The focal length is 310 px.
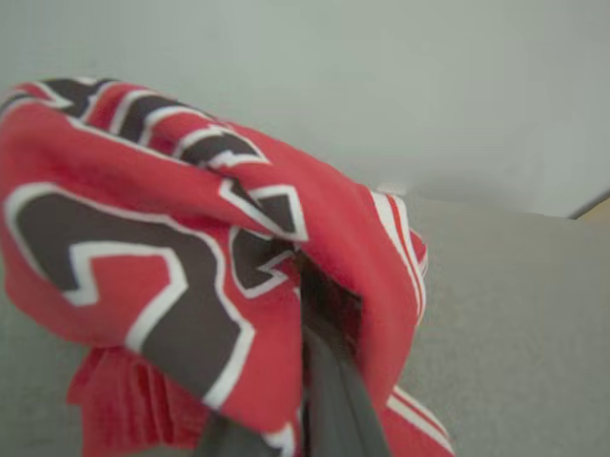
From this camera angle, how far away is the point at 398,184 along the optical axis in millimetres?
561

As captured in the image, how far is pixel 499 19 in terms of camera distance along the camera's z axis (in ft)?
1.257

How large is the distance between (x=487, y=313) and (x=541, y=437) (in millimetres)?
75

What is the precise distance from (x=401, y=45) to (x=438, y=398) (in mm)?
386

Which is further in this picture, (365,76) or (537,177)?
(537,177)

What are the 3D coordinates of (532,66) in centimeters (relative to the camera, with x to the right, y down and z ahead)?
(31.0, -22.1, 43.9)

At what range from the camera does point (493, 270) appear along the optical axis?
0.247 meters

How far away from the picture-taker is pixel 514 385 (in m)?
0.172

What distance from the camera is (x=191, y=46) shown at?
13.40 inches

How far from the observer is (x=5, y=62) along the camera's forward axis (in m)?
0.308

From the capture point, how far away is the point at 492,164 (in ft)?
1.848

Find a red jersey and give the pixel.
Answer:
(147, 254)

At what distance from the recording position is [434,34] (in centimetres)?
38.4

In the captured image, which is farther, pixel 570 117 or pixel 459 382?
pixel 570 117

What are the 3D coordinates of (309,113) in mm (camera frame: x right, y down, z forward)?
(5, -153, 431)

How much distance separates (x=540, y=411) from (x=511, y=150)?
499 millimetres

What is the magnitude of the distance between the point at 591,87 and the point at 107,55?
658mm

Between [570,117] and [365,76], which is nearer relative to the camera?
[365,76]
